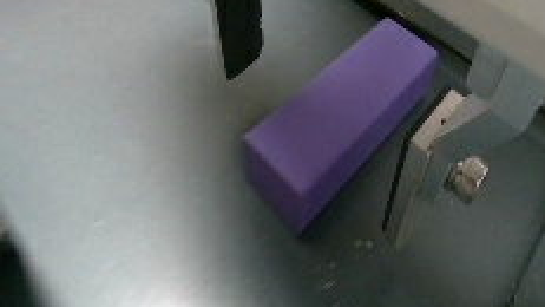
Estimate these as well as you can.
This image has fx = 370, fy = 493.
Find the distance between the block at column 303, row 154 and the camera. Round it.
About 0.14 meters from the camera.

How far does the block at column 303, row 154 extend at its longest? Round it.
About 0.10 meters, I think.

